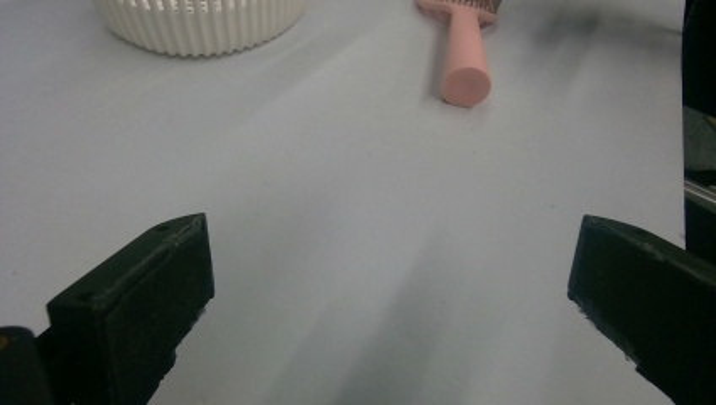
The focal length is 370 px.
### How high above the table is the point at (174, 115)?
approximately 0.0 cm

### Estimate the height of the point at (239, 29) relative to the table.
approximately 2.0 cm

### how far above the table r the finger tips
approximately 5.6 cm

